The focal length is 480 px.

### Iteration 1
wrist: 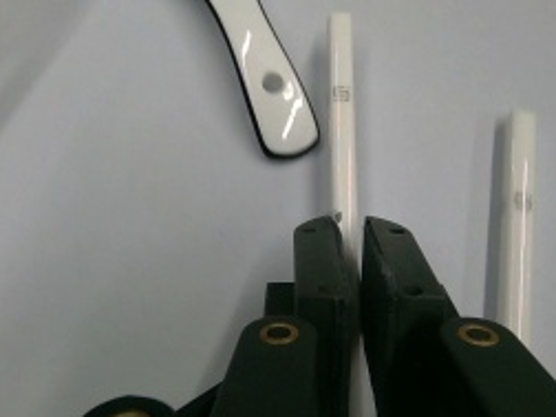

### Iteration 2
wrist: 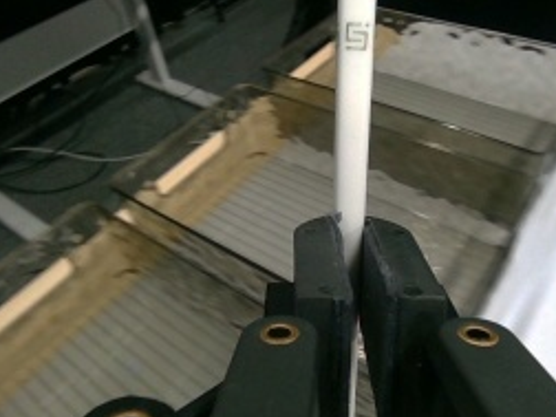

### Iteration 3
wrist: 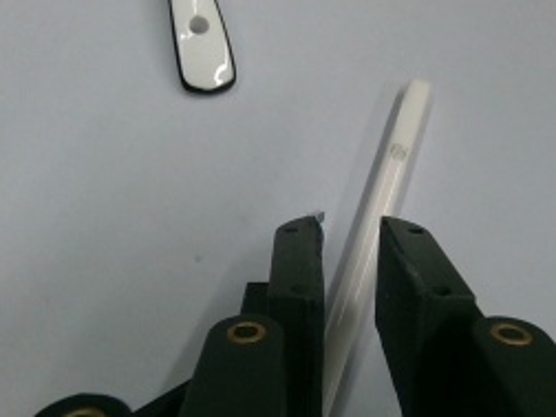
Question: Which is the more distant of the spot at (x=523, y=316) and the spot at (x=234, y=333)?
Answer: The spot at (x=523, y=316)

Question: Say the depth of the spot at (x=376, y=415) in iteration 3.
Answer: 4.4 in

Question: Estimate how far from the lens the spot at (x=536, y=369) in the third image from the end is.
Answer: 2.4 in

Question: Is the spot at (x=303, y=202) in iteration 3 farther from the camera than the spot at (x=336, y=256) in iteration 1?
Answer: Yes

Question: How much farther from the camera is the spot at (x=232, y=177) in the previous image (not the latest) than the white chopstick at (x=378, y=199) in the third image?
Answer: 12.3 in

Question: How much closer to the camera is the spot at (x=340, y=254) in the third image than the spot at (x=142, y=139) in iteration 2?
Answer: 62.8 in

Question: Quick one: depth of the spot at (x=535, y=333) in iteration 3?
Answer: 2.6 in

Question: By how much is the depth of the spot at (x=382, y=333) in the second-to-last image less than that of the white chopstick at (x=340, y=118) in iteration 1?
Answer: 2.5 in

